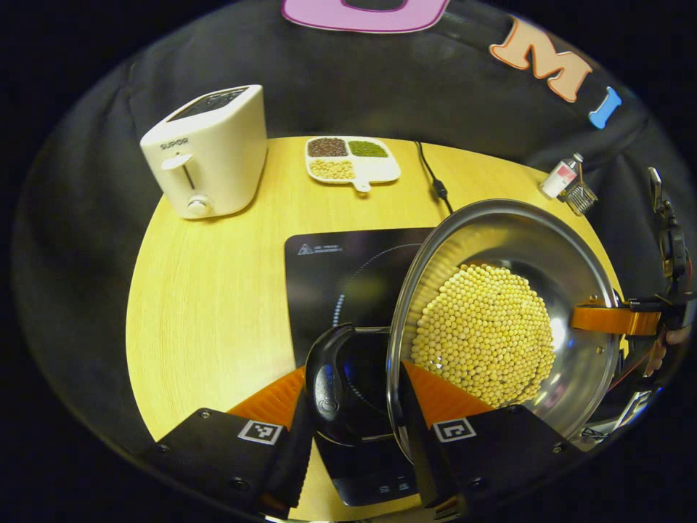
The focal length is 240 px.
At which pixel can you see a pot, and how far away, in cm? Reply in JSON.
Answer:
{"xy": [510, 312], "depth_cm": 18.2}

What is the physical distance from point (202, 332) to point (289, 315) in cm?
10.5

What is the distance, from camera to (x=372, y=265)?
0.682 ft

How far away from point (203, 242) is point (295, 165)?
0.642 feet

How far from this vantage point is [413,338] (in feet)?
0.556

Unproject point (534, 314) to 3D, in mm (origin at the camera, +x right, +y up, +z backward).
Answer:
(196, -62, -182)

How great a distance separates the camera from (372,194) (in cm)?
32.0

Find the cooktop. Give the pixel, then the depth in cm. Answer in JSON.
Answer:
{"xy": [343, 269], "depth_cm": 20.2}

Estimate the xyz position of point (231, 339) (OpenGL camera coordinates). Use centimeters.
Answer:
(-11.4, -8.5, -19.2)

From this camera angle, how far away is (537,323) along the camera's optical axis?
6.96 inches

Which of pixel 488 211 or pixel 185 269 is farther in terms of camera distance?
pixel 185 269

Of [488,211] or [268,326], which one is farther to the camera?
[268,326]

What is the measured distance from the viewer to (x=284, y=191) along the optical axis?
30.1 cm

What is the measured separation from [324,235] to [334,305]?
0.252 ft

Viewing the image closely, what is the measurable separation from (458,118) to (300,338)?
1.735ft

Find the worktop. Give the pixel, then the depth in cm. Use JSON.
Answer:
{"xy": [205, 290], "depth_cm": 21.3}

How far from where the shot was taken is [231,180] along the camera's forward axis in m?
0.216

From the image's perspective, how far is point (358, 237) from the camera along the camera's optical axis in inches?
8.76

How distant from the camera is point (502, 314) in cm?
18.1

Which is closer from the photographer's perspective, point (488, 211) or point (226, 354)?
point (488, 211)
